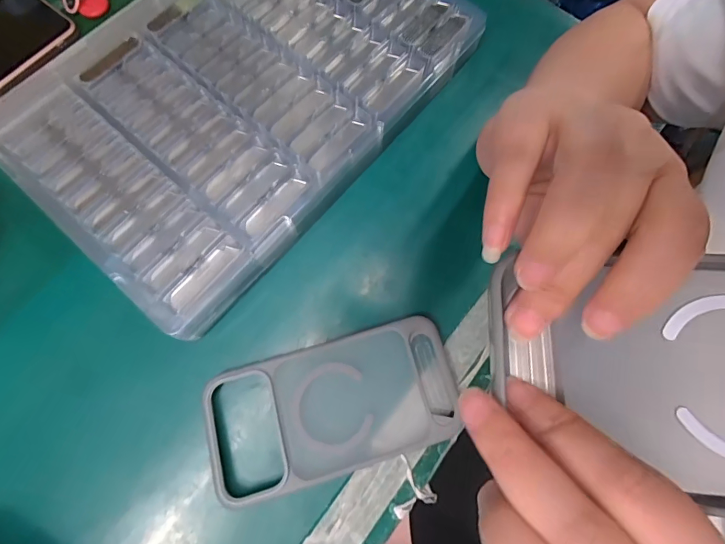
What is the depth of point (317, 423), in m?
0.28
